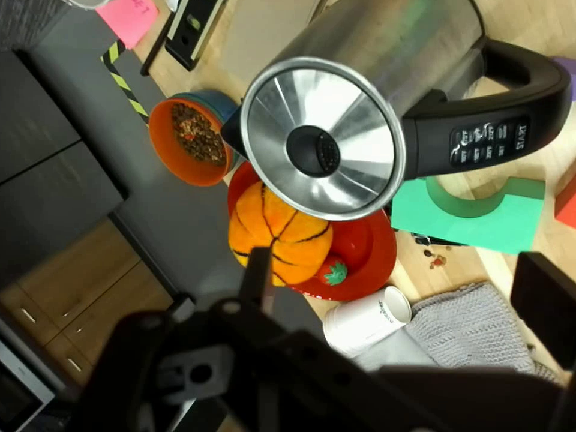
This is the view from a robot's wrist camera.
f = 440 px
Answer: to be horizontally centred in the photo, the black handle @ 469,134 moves left.
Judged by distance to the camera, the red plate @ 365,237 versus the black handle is farther.
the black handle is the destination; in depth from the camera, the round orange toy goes closer
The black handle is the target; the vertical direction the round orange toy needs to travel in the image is up.
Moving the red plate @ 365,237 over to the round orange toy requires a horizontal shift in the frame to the left.
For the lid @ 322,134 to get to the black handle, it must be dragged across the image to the right.
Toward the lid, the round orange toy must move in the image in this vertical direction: up.
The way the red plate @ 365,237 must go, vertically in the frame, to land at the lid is up.
